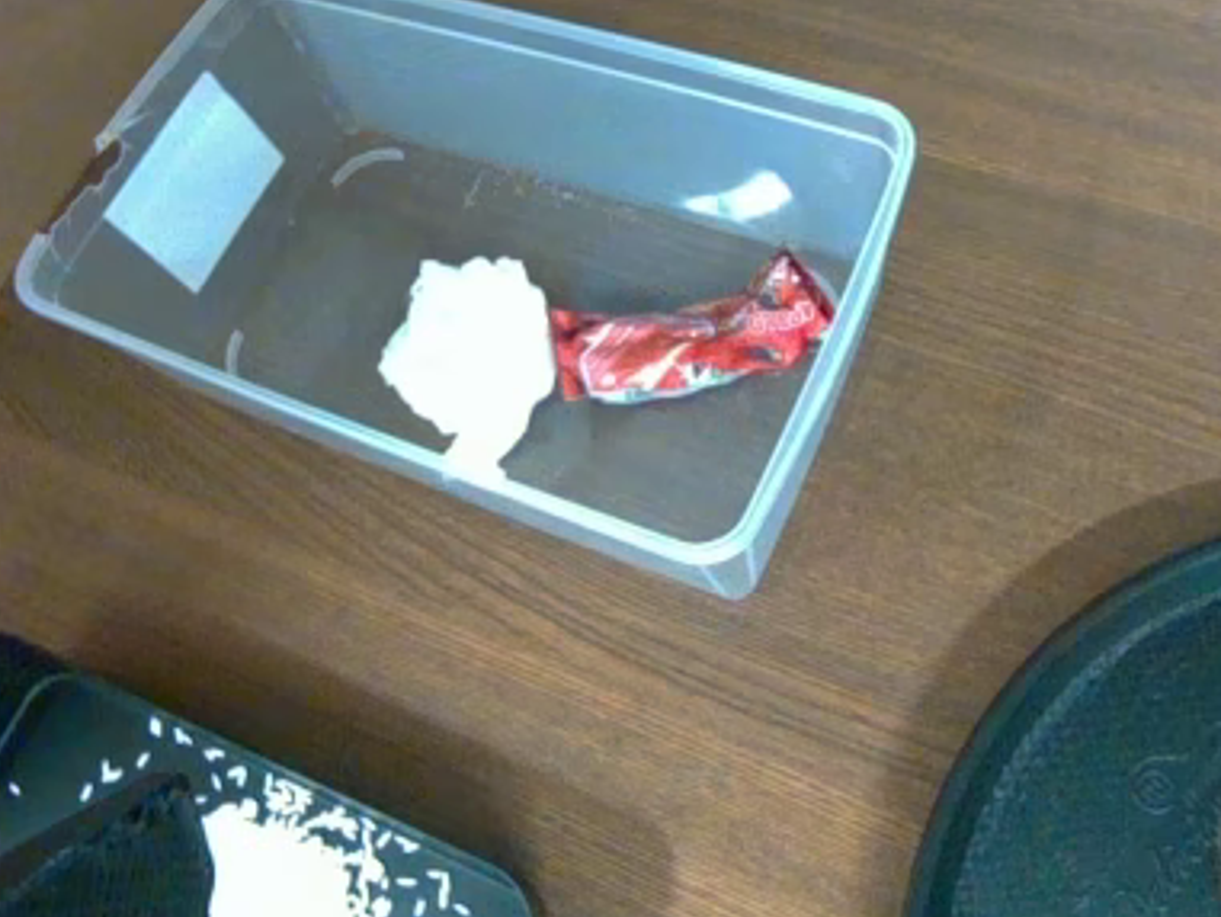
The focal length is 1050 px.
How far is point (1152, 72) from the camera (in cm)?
49.2
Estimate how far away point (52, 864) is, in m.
0.074
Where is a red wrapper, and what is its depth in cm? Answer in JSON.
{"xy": [671, 354], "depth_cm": 43.0}
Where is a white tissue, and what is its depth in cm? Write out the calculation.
Position in the image: (466, 367)
Opposite edges: (441, 431), (514, 260)
Size in the image = √((514 - 441)² + (431 - 260)²) = 186 px
Actual size ≈ 8.0 cm
Distance from the camera = focal length × actual size / size in the image = 1050 × 8.0 / 186 = 45.2 cm
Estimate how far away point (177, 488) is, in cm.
47.1
